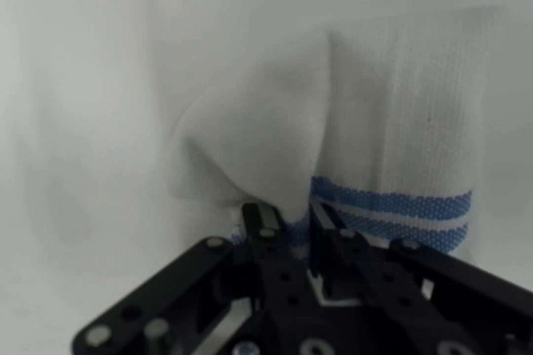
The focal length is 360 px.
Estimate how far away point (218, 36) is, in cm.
15.9
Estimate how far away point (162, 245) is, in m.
0.201
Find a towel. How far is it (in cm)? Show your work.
Location: (336, 120)
Edge pixels: (174, 135), (480, 128)
Size in pixels = √((480 − 174)² + (135 − 128)²) = 306 px
Physical size ≈ 12.2 cm
Depth = focal length × physical size / size in pixels = 360 × 12.2 / 306 = 14.4 cm
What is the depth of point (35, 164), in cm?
20.3
